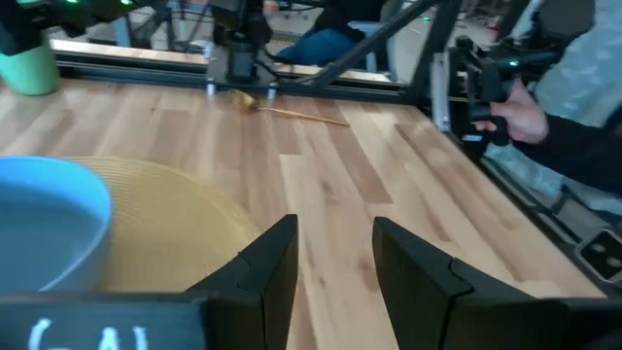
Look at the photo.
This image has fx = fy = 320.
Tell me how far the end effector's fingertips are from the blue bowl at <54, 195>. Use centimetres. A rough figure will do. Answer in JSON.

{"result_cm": 27}

